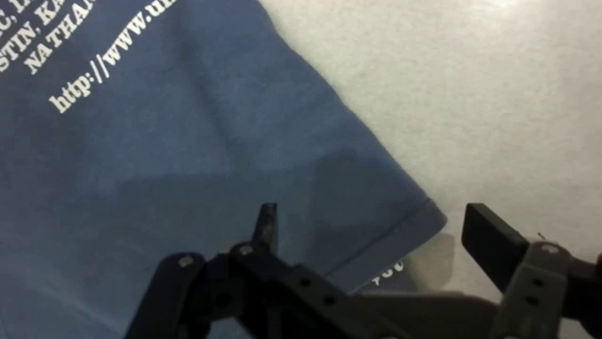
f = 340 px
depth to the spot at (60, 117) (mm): 207
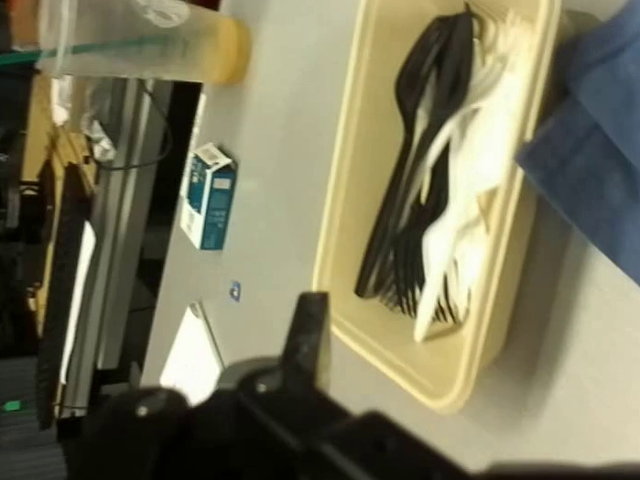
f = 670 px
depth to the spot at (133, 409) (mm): 109
